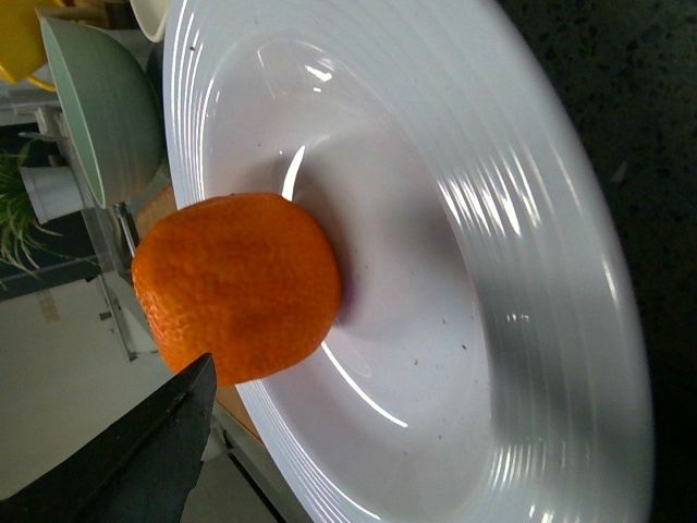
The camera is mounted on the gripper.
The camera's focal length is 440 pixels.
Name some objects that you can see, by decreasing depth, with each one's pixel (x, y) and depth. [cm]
light green bowl: [110, 107]; 27.7 cm
white plate: [511, 499]; 8.8 cm

